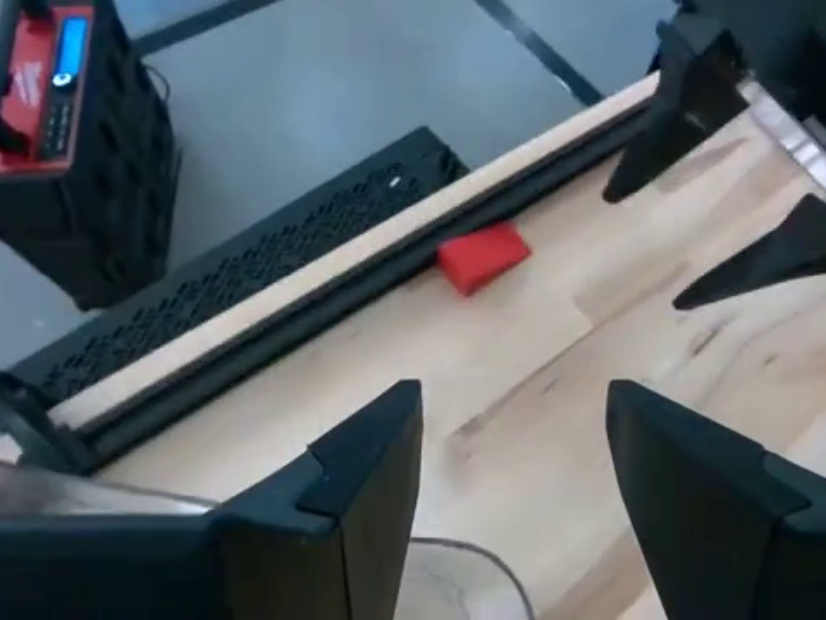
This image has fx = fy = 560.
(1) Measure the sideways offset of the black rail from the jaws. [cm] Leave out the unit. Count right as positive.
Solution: -12.0
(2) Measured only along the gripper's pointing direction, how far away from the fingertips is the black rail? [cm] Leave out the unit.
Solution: 19.6
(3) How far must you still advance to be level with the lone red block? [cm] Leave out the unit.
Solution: 24.7
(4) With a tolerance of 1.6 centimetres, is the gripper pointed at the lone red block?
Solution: No
